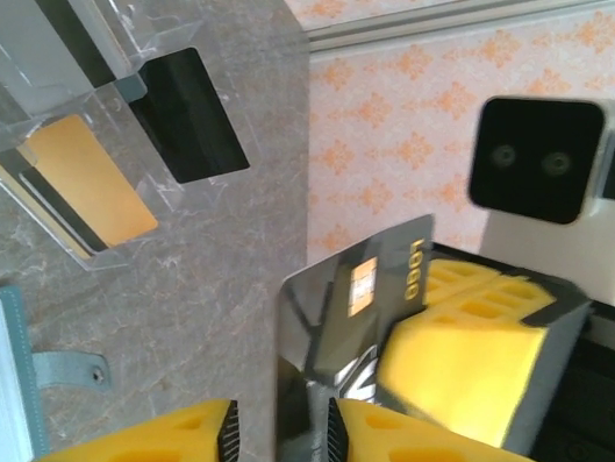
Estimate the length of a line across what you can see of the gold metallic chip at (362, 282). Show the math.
Real size ≈ 1.0 cm
Opposite edges: (360, 311), (364, 262)
Size in the image = √((364 - 360)² + (311 - 262)²) = 49 px
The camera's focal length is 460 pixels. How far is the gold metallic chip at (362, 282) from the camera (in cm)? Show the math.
Distance = focal length × real size / size in the image = 460 × 1.0 / 49 = 9.4 cm
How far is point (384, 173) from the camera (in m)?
0.73
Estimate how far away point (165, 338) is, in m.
0.38
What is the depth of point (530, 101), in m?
0.16
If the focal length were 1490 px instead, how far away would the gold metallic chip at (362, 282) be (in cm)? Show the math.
Distance = focal length × real size / size in the image = 1490 × 1.0 / 49 = 30.4 cm
